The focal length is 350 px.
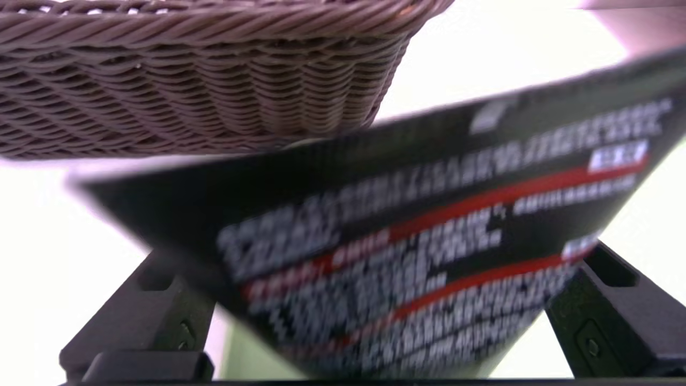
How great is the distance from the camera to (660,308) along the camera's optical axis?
0.227 ft

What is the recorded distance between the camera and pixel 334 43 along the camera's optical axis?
4.87 inches

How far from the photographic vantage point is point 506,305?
6.3cm

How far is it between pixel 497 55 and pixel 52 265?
1.032ft

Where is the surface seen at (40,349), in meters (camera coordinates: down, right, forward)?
(0.064, -0.126, 0.142)

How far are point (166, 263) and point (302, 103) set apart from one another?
0.11 m

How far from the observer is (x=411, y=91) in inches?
9.47

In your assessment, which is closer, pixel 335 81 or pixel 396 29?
pixel 396 29

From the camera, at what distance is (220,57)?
130mm

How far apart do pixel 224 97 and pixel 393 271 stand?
13.9 cm

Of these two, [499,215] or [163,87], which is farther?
[163,87]

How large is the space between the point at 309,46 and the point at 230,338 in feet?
0.39

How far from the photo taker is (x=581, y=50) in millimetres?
269

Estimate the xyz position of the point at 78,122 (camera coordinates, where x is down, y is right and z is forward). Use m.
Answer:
(-0.038, -0.137, 0.178)

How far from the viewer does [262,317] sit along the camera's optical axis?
4.2 cm

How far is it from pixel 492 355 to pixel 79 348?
80 millimetres

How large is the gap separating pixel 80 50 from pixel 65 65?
2.0 centimetres

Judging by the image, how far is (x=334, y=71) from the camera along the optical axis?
144 millimetres

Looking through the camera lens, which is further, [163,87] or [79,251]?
[79,251]

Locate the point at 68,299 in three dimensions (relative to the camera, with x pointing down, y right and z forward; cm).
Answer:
(4.7, -12.5, 15.5)

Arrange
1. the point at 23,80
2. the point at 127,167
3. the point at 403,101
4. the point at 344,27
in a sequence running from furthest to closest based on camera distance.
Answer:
the point at 403,101 > the point at 127,167 > the point at 23,80 > the point at 344,27

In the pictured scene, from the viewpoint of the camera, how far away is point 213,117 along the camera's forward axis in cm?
17.4

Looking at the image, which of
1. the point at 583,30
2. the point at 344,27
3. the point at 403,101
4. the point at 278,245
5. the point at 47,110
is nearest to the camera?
the point at 278,245
